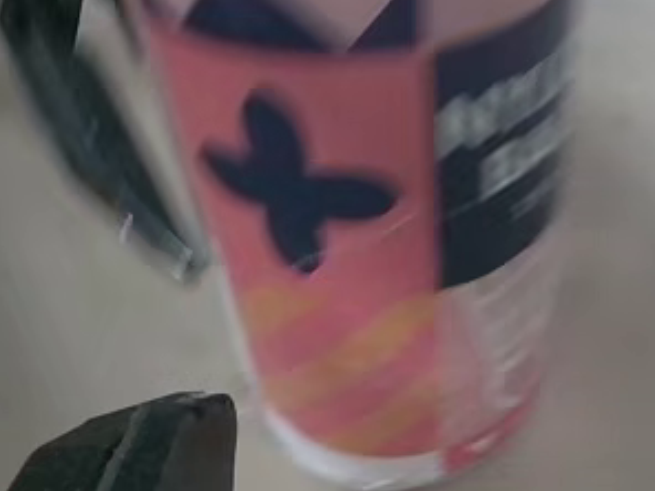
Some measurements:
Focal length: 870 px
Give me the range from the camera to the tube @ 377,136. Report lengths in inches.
4.8 in

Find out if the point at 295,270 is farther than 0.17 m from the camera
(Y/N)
N

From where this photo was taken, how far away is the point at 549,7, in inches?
4.7 in

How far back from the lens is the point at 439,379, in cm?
15.3 cm

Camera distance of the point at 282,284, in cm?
14.3 cm

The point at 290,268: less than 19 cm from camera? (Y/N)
Y

